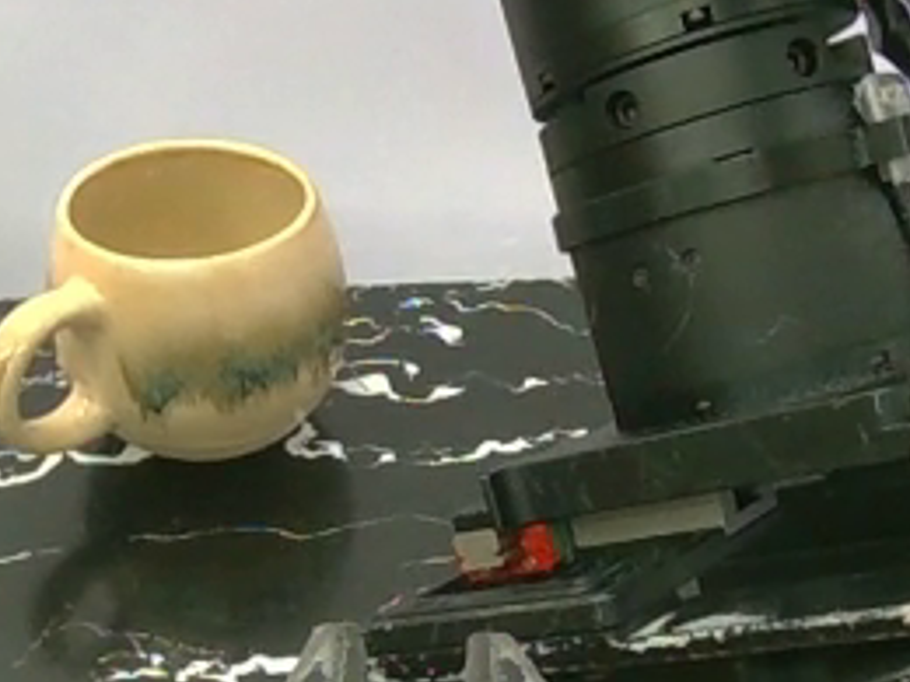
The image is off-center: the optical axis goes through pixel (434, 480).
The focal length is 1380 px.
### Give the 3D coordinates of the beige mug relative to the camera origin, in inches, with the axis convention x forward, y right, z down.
(16.6, -3.1, -2.2)

